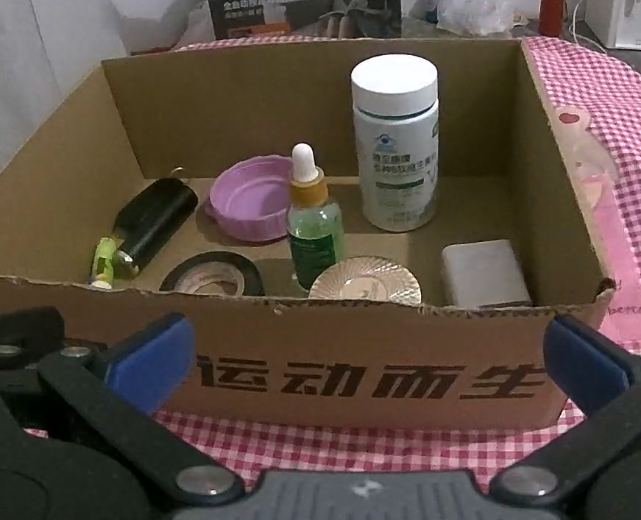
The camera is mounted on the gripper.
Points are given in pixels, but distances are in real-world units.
Query: If I drew a straight line from pixel 300,435 to pixel 53,124, how long would it be? Roughly is fine.
Result: 25 cm
Query: If I drew a straight line from pixel 96,302 to pixel 270,422, how long would it be? Roughly is fine.
Result: 11 cm
Query: If I drew a straight line from pixel 251,282 to pixel 185,189, how long would it be? Roughly is fine.
Result: 11 cm
Query: From this vantage point, how far off is pixel 96,302? Roughly is fine.
Result: 22 cm
Query: Depth check: which is nearer the camera, pixel 270,422 or pixel 185,189?
Result: pixel 270,422
Query: Which sits in front relative to the camera, pixel 300,435 or pixel 341,261?
Result: pixel 300,435
